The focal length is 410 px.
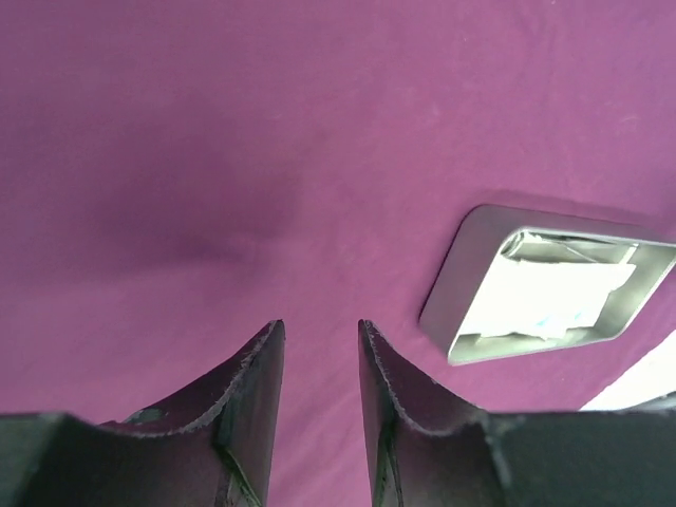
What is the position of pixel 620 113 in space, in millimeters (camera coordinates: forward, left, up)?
(227, -154, 80)

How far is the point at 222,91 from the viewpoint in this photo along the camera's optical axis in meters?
0.135

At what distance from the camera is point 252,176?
0.155 meters

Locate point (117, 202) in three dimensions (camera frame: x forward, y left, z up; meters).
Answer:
(0.139, 0.077, 0.019)

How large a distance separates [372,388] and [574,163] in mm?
204

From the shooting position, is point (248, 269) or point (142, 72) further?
point (248, 269)

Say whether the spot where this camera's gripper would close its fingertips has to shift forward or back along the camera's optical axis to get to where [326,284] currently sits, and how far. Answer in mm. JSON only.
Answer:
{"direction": "forward", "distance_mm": 51}

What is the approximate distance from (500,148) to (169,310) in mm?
170

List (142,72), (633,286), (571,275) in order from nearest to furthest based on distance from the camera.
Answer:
(142,72), (571,275), (633,286)

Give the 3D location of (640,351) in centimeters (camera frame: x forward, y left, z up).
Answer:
(46.4, -33.7, -10.7)

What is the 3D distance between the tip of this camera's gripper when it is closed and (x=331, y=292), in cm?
5.6

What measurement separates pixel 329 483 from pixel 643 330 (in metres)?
0.361

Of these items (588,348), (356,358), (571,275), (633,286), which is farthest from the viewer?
(588,348)

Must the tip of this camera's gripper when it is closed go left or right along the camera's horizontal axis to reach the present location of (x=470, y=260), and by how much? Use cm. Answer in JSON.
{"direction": "right", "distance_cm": 7.3}

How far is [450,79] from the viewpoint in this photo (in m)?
0.169

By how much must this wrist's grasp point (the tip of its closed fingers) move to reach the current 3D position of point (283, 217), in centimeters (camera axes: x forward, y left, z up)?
(2.1, 1.7, 4.1)

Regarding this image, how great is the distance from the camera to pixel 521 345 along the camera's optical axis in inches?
10.92

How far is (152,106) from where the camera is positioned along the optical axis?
12.8cm

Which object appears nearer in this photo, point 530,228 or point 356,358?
point 530,228

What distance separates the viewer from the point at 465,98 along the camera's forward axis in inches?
6.98

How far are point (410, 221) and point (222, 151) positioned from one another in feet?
0.314

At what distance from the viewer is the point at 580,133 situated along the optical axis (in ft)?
0.725

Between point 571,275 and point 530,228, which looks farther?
point 571,275

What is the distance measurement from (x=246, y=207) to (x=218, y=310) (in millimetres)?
50

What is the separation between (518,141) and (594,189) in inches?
3.44

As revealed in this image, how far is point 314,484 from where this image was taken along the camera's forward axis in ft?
0.985

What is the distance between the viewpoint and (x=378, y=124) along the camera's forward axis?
6.52 inches
